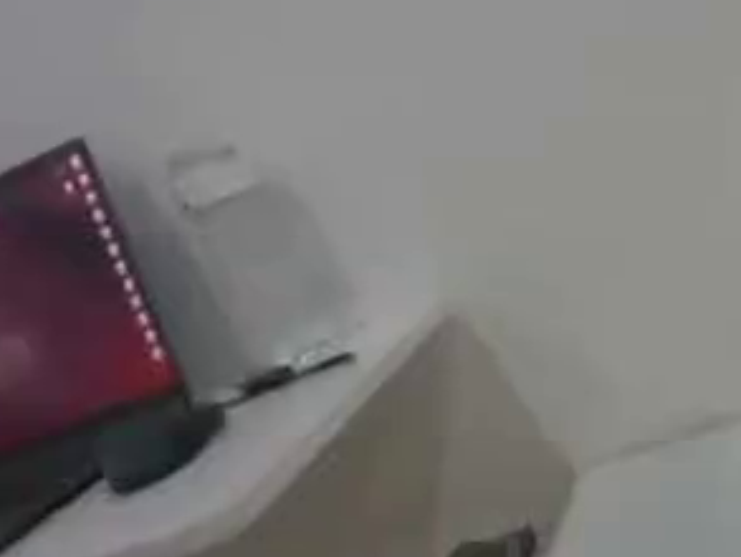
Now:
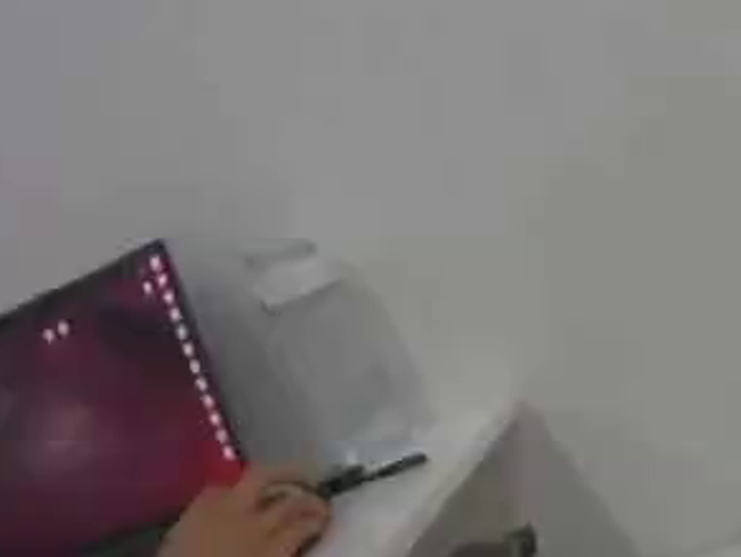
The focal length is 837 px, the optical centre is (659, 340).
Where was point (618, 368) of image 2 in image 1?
[543, 274]
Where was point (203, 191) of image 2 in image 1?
[122, 88]
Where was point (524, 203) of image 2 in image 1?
[449, 108]
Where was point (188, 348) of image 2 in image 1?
[113, 247]
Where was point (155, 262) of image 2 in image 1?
[76, 161]
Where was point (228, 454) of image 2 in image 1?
[157, 353]
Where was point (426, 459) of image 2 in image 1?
[352, 358]
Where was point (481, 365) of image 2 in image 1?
[409, 270]
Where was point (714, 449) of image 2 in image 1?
[636, 353]
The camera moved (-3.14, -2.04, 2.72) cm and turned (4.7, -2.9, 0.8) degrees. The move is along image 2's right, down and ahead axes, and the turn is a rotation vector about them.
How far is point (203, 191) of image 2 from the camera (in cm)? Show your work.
In image 1: (122, 88)
Lens distortion: small
Corrected for the turn = (122, 88) rotated by (-4.7, 2.9, -0.8) degrees = (187, 174)
Shift in y = 174 - 191 = -17 px
Pixels from centre = 174 - 340 = -166 px
Depth = (focal length * move down - pixels from centre * move ahead) / shift = (837 * (-2.04) - (-166) * 2.72) / (-17) = (-1707.48 - (-451.52)) / (-17) = -1255.96 / (-17) = 73.9 cm
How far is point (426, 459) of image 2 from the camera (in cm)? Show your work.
In image 1: (352, 358)
Lens distortion: small
Corrected for the turn = (352, 358) rotated by (-4.7, 2.9, -0.8) degrees = (399, 430)
Shift in y = 430 - 459 = -29 px
Pixels from centre = 430 - 340 = 90 px
Depth = (focal length * move down - pixels from centre * move ahead) / shift = (837 * (-2.04) - 90 * 2.72) / (-29) = (-1707.48 - 244.8) / (-29) = -1952.28 / (-29) = 67.3 cm
